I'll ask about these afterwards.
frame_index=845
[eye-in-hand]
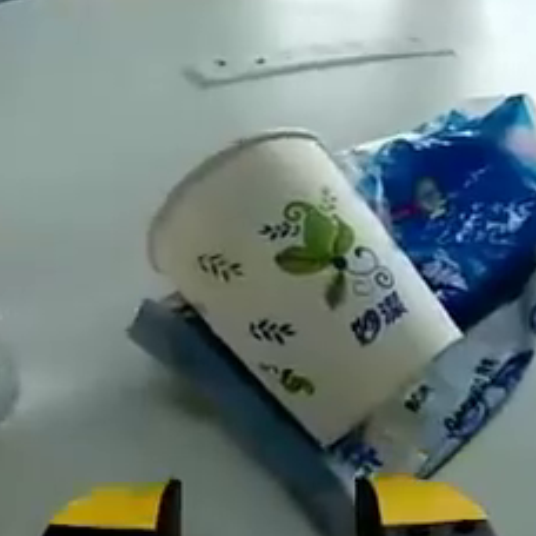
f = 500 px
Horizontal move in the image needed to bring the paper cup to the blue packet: right.
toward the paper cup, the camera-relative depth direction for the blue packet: closer
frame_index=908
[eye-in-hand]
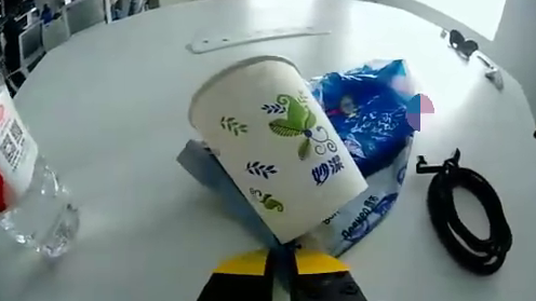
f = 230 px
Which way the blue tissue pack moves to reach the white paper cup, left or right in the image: left.
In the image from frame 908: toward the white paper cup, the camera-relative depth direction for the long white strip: closer
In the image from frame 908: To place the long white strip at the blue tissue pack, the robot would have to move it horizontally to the right in the image.
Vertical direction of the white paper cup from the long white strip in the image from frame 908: down
